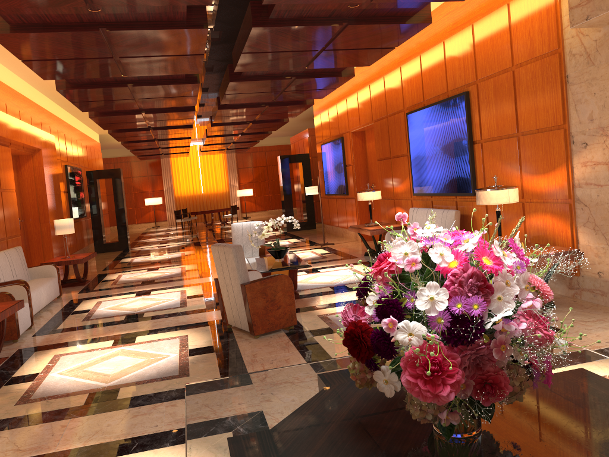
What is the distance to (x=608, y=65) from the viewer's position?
5001mm

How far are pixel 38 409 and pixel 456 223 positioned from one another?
5636 millimetres

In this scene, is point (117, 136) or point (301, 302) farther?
point (117, 136)

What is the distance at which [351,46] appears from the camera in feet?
23.0

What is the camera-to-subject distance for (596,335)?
177 inches

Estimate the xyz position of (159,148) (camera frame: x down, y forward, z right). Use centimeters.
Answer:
(-218, 1953, -537)

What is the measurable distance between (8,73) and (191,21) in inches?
240

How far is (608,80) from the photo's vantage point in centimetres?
503

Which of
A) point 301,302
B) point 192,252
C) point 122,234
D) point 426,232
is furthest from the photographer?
point 122,234

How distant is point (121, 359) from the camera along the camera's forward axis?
16.6ft

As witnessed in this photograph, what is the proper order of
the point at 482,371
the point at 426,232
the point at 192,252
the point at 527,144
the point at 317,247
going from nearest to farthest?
the point at 482,371
the point at 426,232
the point at 527,144
the point at 317,247
the point at 192,252

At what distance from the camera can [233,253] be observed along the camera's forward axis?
5272 mm

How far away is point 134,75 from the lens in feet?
24.7

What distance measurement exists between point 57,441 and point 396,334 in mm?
3043

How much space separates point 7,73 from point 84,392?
785cm

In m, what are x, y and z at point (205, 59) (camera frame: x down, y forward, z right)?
(-2.95, 10.49, -1.97)

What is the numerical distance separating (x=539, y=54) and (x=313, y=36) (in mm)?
2576

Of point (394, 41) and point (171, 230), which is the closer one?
point (394, 41)

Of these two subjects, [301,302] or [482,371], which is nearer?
[482,371]

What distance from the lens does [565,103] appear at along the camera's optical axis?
5.57 meters

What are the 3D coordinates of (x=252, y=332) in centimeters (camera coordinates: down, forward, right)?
(126, 530, -52)

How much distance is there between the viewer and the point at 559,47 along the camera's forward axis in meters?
5.57

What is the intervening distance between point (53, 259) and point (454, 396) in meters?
9.99
